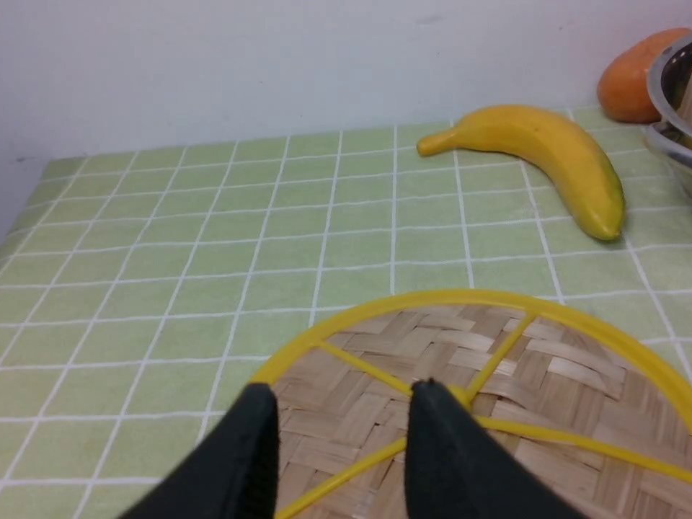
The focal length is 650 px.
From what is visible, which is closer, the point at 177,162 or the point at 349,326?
the point at 349,326

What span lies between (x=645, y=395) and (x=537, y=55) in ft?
1.070

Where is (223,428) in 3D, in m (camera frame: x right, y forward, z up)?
(-0.018, 0.095, -0.025)

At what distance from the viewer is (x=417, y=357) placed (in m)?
0.331

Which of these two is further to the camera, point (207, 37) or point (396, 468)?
point (207, 37)

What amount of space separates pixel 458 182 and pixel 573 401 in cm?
21.9

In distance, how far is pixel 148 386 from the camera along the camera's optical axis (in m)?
0.354

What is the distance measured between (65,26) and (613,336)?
47.4cm

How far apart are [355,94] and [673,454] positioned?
0.385 metres

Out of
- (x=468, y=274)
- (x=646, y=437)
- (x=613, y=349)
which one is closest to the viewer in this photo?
(x=646, y=437)

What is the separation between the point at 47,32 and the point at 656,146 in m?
0.467

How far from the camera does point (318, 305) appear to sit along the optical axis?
1.273ft

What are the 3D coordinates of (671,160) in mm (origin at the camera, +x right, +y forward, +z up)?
(174, 355, 53)

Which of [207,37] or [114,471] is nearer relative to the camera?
[114,471]

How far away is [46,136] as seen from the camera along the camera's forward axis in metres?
0.598

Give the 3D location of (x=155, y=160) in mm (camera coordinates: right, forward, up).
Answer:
(-170, 579, 89)

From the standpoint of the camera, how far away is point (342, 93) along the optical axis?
21.96 inches

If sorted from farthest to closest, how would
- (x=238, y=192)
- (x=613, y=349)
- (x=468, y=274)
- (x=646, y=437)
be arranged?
(x=238, y=192) → (x=468, y=274) → (x=613, y=349) → (x=646, y=437)

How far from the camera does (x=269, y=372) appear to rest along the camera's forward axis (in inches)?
13.30

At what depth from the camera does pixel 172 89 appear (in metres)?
0.563

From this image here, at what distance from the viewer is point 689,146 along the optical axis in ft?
1.197

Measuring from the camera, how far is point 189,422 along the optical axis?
329mm

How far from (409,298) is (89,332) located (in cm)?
19.7
